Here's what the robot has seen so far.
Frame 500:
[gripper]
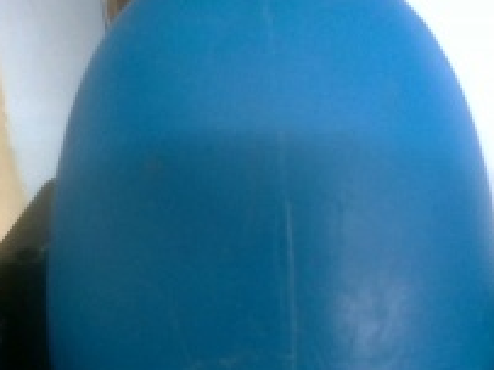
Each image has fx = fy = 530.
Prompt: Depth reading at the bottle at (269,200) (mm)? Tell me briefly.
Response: It's about 66 millimeters away.

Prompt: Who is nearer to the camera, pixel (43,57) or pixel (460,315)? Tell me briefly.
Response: Pretty sure it's pixel (460,315).

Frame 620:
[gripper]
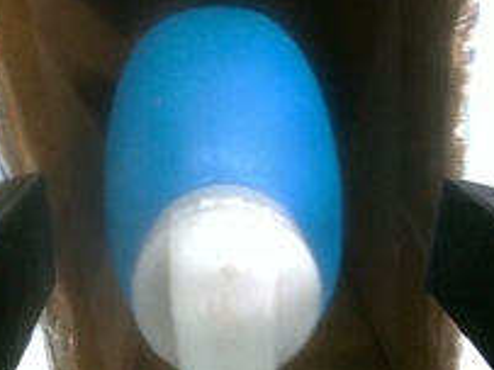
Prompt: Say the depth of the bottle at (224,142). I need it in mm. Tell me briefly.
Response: About 102 millimeters.

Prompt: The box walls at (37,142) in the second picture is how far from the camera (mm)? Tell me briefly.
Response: It's roughly 120 millimeters from the lens.

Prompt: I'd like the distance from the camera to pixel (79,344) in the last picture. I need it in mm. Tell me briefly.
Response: That's 137 millimeters.

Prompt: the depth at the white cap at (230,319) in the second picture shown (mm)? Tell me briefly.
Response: I'd estimate 81 millimeters.

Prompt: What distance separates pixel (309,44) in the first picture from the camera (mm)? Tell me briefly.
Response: 74 millimeters, roughly.

